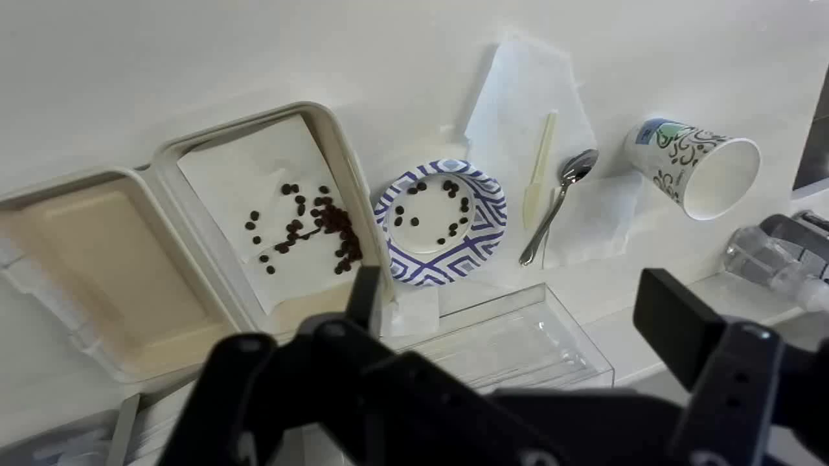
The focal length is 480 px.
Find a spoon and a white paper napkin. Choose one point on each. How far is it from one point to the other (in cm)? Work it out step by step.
Spoon: pixel (577, 167), depth ≈ 53.5 cm
White paper napkin: pixel (237, 172), depth ≈ 43.9 cm
Gap in the image plane ≈ 34.7 cm
Depth gap = 53.5 - 43.9 = 9.6 cm
Distance = √(gap in the image plane² + depth gap²) = √(34.7² + 9.6²) = 36.0 cm
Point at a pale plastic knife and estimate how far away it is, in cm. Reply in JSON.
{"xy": [536, 182], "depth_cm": 54.4}
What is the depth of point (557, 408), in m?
0.091
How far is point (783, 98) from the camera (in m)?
0.582
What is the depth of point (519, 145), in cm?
51.2
